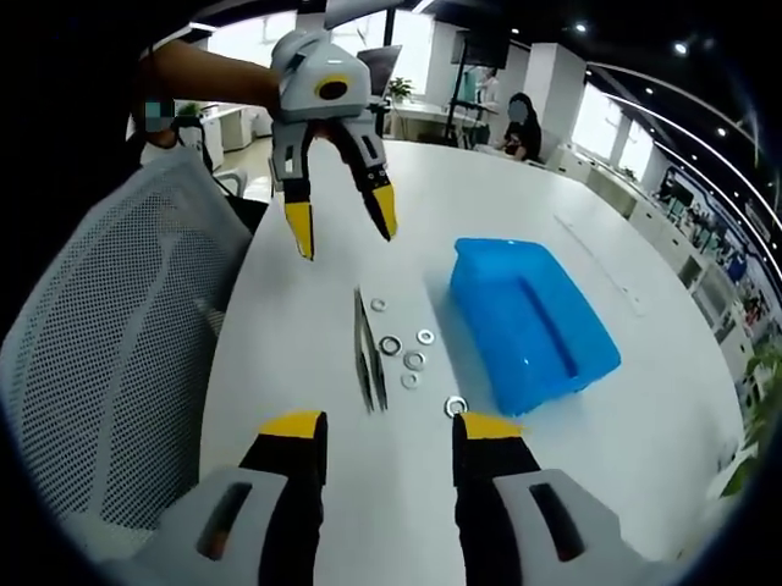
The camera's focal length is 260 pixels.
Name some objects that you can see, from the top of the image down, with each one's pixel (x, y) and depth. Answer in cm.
green potted plant: [400, 88], 226.2 cm
gray mesh chair: [550, 142], 177.6 cm
metal washer: [424, 336], 22.4 cm
blue plastic tray: [539, 340], 23.0 cm
metal washer: [390, 346], 21.3 cm
metal washer: [414, 360], 20.6 cm
metal tweezers: [374, 375], 19.2 cm
metal washer: [409, 380], 19.2 cm

